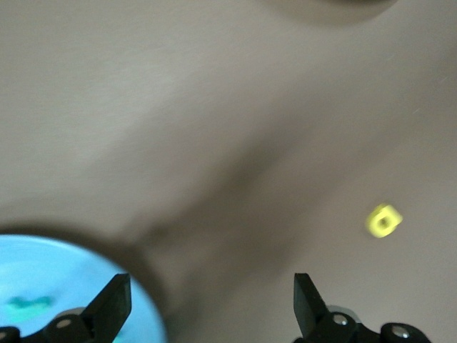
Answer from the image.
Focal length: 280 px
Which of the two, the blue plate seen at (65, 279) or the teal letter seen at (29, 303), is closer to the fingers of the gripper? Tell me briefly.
That would be the blue plate.
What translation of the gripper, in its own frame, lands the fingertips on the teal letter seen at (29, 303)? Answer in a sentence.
Go 13.7 cm to the left, 3.5 cm down and 3.4 cm forward.
